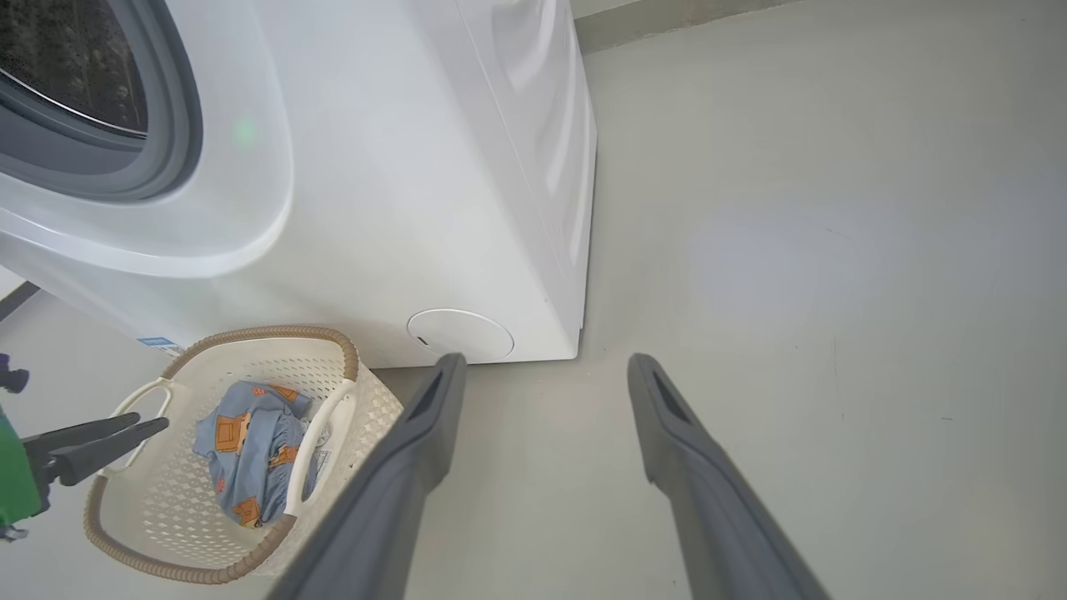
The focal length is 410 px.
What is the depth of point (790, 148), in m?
0.54
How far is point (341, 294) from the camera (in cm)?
37.5
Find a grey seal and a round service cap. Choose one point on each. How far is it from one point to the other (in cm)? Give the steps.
Grey seal: at (179, 108), depth: about 25.2 cm
Round service cap: at (460, 336), depth: about 41.3 cm
Gap across the image: about 21.7 cm
Depth gap = 41.3 - 25.2 = 16.1 cm
Distance = sqrt(gap across the image^2 + depth gap^2) = sqrt(21.7^2 + 16.1^2) = 27.0 cm
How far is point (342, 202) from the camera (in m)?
0.28
